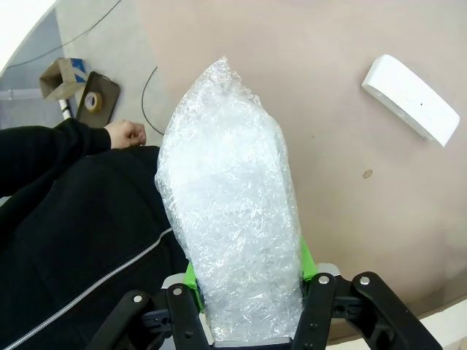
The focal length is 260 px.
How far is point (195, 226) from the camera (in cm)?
10.6
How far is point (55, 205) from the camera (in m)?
0.30
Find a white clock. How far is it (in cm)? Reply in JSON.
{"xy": [410, 98], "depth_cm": 25.1}
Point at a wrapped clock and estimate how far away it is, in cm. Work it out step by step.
Location: (230, 219)
Opposite edges: (166, 214), (294, 190)
Size in pixels = sqrt((294 - 166)^2 + (214 - 190)^2) = 130 px
Actual size: about 5.4 cm
Depth = focal length * actual size / size in pixels = 260 * 5.4 / 130 = 10.8 cm
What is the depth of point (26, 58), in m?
1.29
